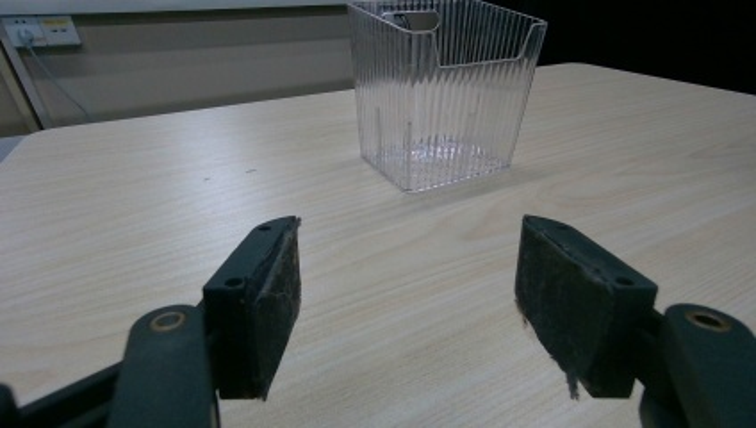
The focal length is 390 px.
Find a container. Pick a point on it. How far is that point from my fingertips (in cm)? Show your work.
Where the fingertips would meet: at (410, 239), depth: about 11.4 cm
Container: at (444, 111), depth: about 24.6 cm
Forward = object depth - fingertip depth = 24.6 - 11.4 = 13.2 cm
Right of the fingertips: about 3.3 cm
Down from the fingertips: about -7.3 cm
Distance = sqrt(forward^2 + right^2 + down^2) = sqrt(13.2^2 + 3.3^2 + (-7.3)^2) = 15.4 cm
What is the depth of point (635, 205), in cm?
25.8
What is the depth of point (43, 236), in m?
0.227
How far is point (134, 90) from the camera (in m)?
1.330
